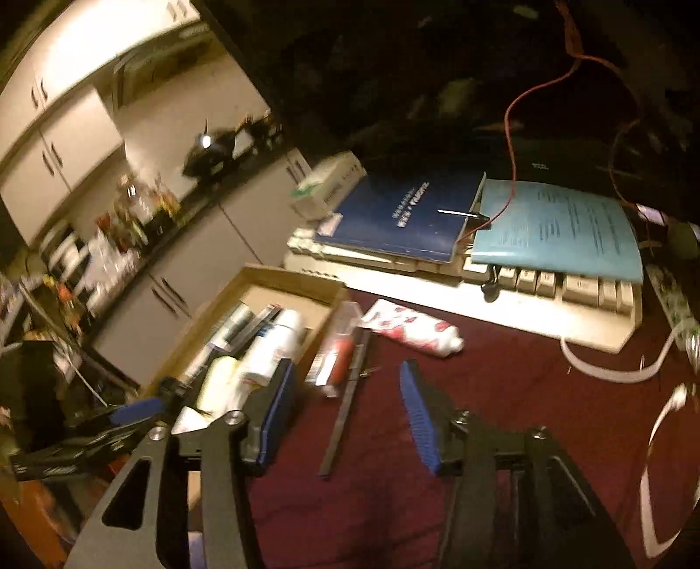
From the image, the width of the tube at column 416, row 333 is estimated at 3.2 cm.
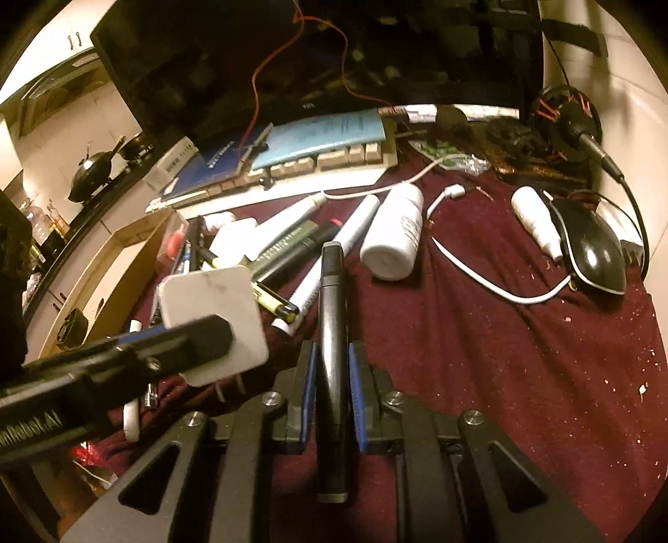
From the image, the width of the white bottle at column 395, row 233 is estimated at 3.4 cm.
